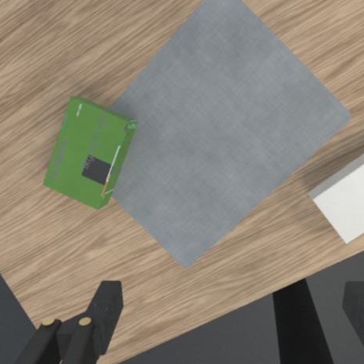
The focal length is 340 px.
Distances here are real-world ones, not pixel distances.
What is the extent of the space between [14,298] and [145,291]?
1.005m

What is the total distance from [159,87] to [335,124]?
0.206 m

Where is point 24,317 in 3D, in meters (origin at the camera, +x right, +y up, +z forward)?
(-0.559, -0.481, 1.267)

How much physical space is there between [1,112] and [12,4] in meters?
0.130

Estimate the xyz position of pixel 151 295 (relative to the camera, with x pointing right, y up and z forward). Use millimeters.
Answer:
(-39, -150, 458)

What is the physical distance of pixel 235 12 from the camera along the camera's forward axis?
1.226ft

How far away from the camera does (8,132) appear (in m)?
0.456

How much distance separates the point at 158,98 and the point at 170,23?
3.33 inches

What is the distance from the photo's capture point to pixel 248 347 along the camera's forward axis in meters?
1.115

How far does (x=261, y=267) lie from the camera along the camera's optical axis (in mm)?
420

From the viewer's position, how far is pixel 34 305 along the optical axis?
496 millimetres

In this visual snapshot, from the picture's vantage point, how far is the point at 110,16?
0.403m

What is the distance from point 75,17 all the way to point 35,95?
106mm

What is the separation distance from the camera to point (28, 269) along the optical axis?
488 mm

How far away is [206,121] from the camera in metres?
0.401

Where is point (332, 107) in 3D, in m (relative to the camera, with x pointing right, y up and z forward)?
(0.168, 0.083, 0.370)

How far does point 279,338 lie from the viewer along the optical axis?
0.640m
